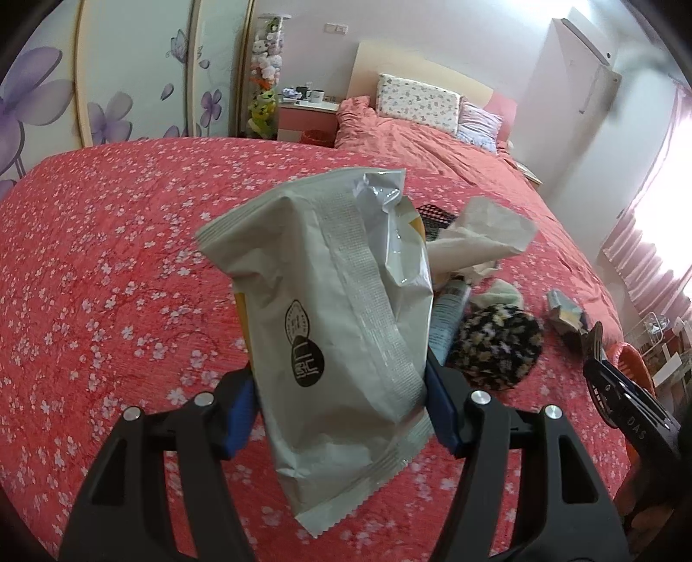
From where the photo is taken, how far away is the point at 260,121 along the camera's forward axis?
1713 mm

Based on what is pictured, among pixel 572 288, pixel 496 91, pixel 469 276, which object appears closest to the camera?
pixel 469 276

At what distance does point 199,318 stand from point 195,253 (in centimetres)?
6.5

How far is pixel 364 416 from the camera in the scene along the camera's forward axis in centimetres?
8.3

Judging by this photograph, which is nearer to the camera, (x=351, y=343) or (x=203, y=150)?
(x=351, y=343)

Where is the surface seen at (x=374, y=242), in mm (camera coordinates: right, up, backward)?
(11, 15, -99)

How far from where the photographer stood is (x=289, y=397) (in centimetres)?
8.7

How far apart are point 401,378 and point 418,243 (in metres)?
0.056

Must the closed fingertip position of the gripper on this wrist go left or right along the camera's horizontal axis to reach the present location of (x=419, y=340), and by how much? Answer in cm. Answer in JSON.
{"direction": "right", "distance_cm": 2.9}

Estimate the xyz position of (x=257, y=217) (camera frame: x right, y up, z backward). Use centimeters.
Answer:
(-3.1, 2.4, -9.0)

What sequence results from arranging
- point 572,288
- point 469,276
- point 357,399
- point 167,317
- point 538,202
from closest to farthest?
1. point 357,399
2. point 167,317
3. point 469,276
4. point 572,288
5. point 538,202

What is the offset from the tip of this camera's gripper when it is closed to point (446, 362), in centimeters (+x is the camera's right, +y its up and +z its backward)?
(7.4, -2.3, -4.7)

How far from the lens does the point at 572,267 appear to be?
902mm

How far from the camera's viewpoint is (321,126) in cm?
162.6

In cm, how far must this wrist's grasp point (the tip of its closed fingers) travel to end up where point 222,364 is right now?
7.9

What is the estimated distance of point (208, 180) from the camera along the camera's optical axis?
26.9cm

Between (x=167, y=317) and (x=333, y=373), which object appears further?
(x=167, y=317)

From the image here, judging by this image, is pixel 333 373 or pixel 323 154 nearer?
pixel 333 373

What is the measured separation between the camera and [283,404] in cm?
8.8

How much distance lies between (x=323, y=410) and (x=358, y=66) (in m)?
2.166

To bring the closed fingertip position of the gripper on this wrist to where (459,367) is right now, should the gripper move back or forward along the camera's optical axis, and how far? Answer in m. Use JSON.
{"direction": "forward", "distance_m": 0.035}

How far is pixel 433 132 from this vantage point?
1588 millimetres

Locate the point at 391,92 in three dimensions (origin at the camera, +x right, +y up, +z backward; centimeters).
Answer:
(33.3, 135.8, -152.2)

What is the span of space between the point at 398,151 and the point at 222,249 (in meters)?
1.267

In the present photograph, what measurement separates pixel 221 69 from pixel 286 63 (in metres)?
0.552

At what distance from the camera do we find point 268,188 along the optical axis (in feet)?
0.905

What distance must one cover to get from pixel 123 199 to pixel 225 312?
8.65 inches
